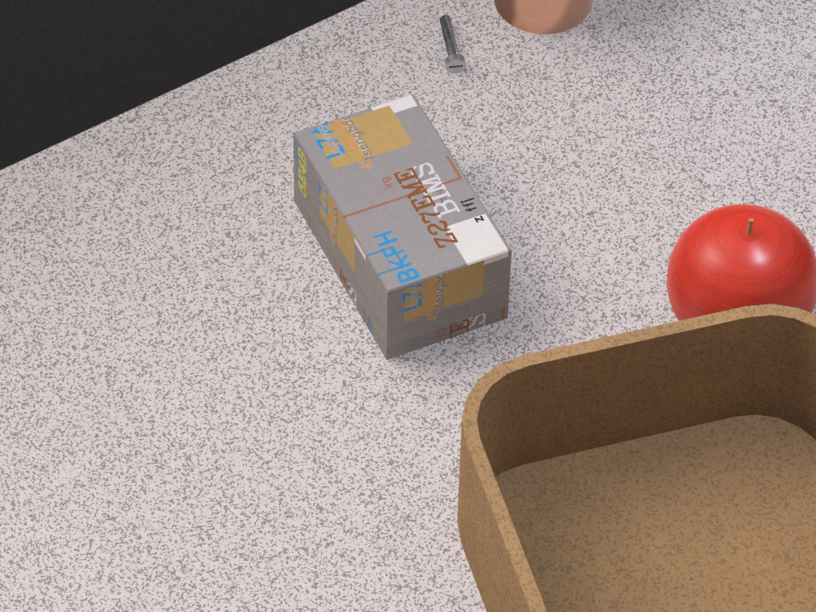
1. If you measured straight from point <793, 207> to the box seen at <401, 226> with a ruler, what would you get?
Roughly 0.7 ft
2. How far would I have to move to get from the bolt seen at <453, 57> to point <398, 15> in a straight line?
Roughly 0.2 ft
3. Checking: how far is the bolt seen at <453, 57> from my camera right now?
Roughly 5.9 ft
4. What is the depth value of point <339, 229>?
Roughly 5.6 ft
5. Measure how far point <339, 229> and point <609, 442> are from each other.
Roughly 0.6 ft
